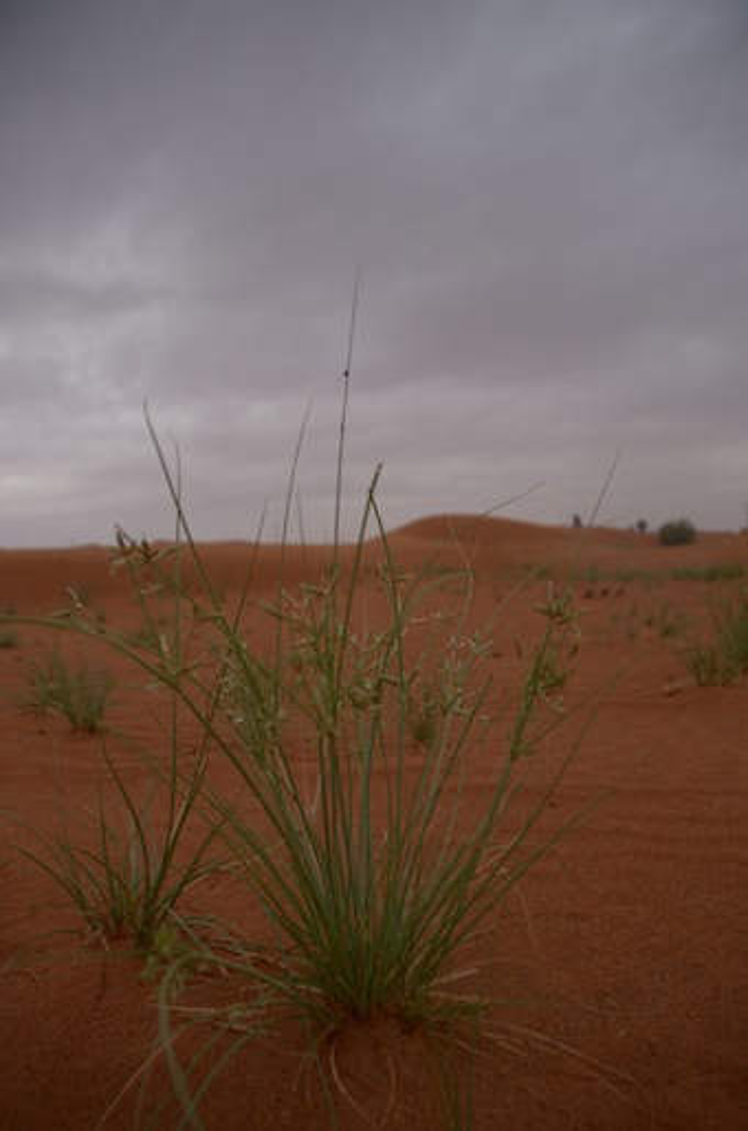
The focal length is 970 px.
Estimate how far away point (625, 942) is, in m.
1.261
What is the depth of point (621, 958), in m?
1.233
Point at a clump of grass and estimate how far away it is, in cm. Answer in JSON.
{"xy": [69, 689], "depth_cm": 214.3}
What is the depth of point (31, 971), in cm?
121.6
